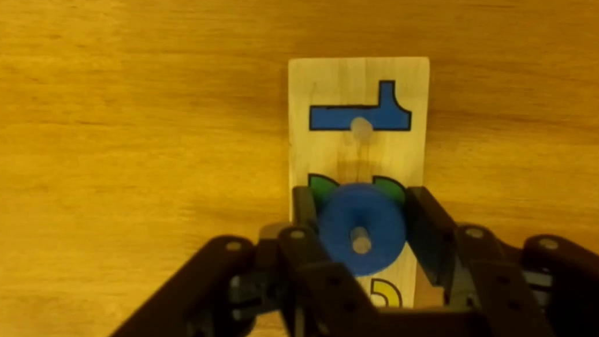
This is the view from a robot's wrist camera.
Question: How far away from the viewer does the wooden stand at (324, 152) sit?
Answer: Approximately 17.6 cm.

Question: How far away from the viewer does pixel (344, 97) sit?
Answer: Approximately 17.1 cm.

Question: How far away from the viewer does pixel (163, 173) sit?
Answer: Approximately 18.5 cm.

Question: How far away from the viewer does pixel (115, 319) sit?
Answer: Approximately 20.4 cm.

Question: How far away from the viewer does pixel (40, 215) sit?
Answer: Approximately 19.1 cm.

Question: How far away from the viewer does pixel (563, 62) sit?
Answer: Approximately 17.0 cm.

